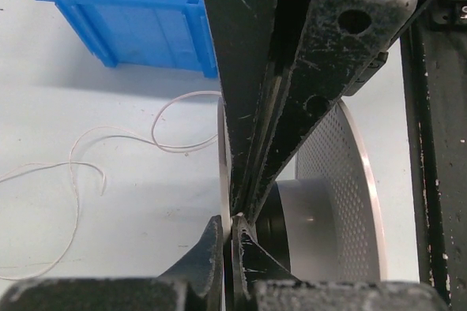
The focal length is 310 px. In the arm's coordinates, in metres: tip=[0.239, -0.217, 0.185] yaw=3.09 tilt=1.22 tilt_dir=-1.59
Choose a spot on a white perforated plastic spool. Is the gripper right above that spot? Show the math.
White perforated plastic spool: pixel (335, 163)
Going straight down, the gripper lands at: (250, 262)
Gap right in the image ≈ 0.056 m
Gap up in the image ≈ 0.034 m
Image right, in the arm's axes = (cos(yaw), sin(yaw)) = (cos(3.09), sin(3.09)) = (-0.999, 0.052)
Image up, in the arm's axes = (-sin(yaw), cos(yaw)) = (-0.052, -0.999)
Move = gap right × image right + gap up × image up = 0.056 × (-0.999, 0.052) + 0.034 × (-0.052, -0.999) = (-0.058, -0.031) m
Goal = tip + move = (0.239, -0.217) + (-0.058, -0.031) = (0.181, -0.248) m
Distance to move = √((-0.058)² + (-0.031)²) = 0.066 m
Lined up (within 0.02 m)? 0.066 ≥ 0.02, so no
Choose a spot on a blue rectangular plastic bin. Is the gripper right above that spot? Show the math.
Blue rectangular plastic bin: pixel (150, 31)
Going straight down, the gripper lands at: (250, 262)
Gap right in the image ≈ -0.099 m
Gap up in the image ≈ 0.242 m
Image right, in the arm's axes = (cos(yaw), sin(yaw)) = (cos(3.09), sin(3.09)) = (-0.999, 0.052)
Image up, in the arm's axes = (-sin(yaw), cos(yaw)) = (-0.052, -0.999)
Move = gap right × image right + gap up × image up = -0.099 × (-0.999, 0.052) + 0.242 × (-0.052, -0.999) = (0.086, -0.247) m
Goal = tip + move = (0.239, -0.217) + (0.086, -0.247) = (0.325, -0.464) m
Distance to move = √(0.086² + (-0.247)²) = 0.262 m
Lined up (within 0.02 m)? 0.262 ≥ 0.02, so no
